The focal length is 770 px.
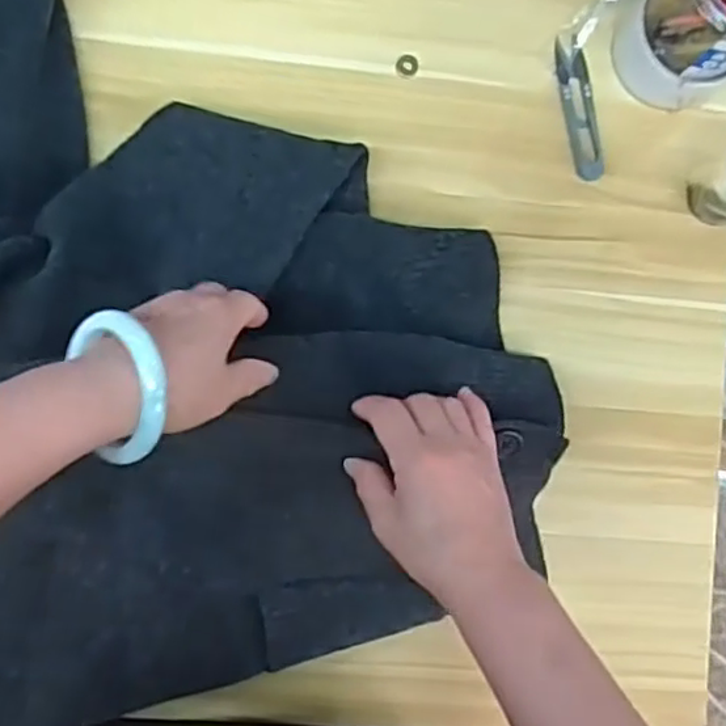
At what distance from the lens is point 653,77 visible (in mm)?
516

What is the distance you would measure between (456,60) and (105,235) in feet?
0.885

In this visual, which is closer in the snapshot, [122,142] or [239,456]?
[239,456]

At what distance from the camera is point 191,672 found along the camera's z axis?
46.2 cm

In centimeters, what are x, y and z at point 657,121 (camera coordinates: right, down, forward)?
(20.8, -17.1, 54.5)

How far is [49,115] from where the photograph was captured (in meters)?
0.489

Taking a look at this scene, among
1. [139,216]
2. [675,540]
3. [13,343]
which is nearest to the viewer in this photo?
[13,343]

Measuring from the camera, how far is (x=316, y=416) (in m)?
0.460

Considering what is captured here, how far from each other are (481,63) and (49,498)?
1.319 feet

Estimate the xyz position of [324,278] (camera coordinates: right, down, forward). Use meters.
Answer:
(-0.025, -0.055, 0.505)

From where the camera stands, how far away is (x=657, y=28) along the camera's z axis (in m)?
0.508

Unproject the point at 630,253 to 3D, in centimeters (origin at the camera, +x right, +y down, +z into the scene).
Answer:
(18.9, -7.7, 54.3)

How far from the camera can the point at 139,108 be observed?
0.517 meters

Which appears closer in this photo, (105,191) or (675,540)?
(105,191)

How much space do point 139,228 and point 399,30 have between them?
23.1cm

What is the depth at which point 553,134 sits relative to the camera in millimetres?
543

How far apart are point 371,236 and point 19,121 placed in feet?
0.753

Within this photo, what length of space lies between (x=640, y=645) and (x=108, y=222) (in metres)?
0.484

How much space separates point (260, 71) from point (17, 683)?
0.415 meters

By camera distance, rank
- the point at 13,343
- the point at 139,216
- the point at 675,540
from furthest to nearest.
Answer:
the point at 675,540 → the point at 139,216 → the point at 13,343

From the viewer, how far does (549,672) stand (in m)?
0.355

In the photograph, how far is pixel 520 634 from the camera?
1.194ft

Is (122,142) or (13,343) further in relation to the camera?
(122,142)
